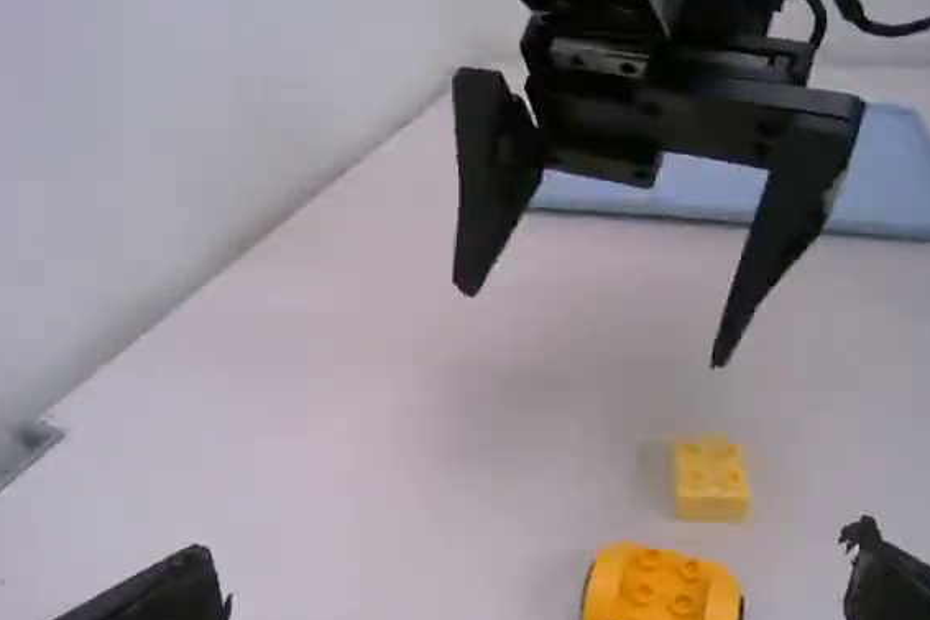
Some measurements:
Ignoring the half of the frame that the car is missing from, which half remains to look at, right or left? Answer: right
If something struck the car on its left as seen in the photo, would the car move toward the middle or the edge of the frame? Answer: the edge
